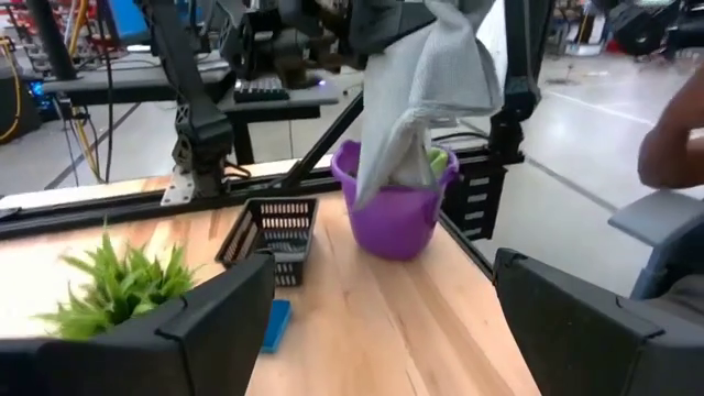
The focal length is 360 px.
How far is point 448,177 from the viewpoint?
424 millimetres

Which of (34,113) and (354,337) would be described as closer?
(354,337)

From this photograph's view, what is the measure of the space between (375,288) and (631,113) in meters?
4.482

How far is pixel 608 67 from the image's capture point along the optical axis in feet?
17.279

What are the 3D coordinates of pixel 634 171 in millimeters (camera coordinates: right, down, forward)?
(2049, -229, 2590)

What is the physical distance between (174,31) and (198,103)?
10.4cm

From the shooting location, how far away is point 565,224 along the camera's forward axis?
6.644 ft

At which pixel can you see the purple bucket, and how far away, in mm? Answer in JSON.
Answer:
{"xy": [393, 215], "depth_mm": 447}

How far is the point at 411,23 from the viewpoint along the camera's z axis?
0.302 meters

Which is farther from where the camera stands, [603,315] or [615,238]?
[615,238]

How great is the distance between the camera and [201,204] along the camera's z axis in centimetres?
61.9

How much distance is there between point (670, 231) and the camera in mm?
618

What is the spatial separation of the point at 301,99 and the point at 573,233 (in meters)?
1.695

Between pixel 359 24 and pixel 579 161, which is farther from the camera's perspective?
pixel 579 161

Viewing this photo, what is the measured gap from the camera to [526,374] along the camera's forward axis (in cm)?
34.0

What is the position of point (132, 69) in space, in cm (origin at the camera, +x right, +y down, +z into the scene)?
(-68.2, -40.6, 108.3)

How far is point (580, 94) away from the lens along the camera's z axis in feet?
14.539

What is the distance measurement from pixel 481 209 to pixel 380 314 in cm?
46.0
